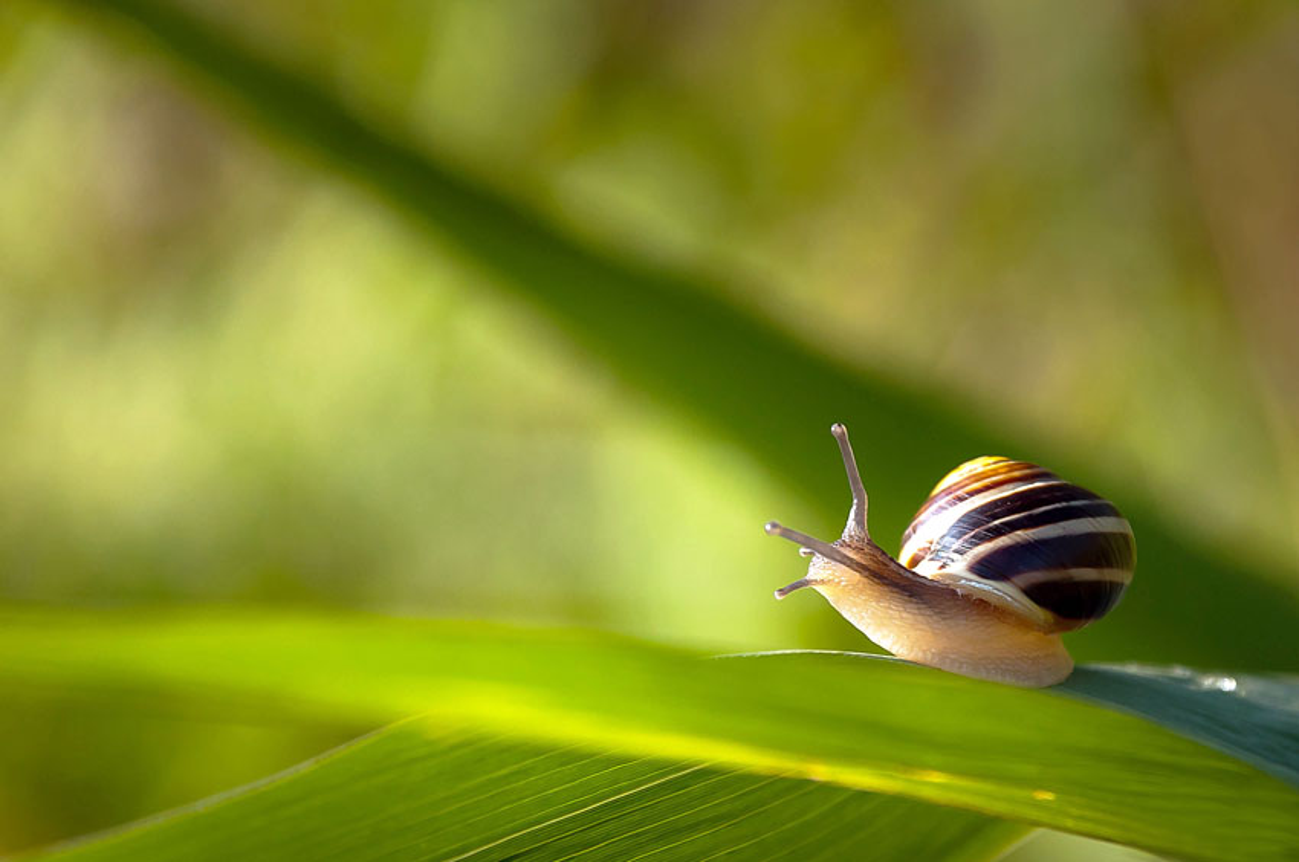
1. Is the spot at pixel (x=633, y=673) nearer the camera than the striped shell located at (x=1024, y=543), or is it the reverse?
The spot at pixel (x=633, y=673) is closer.
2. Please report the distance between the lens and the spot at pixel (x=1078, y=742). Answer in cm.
8.7 cm or so.
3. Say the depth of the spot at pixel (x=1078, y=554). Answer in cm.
I'd estimate 12.5 cm.
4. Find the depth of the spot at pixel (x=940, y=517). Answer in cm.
Estimated at 13.2 cm.
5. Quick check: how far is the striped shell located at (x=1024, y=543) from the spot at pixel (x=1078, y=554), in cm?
roughly 0.5 cm
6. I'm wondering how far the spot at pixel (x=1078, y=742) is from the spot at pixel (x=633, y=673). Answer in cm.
The distance is about 2.8 cm.
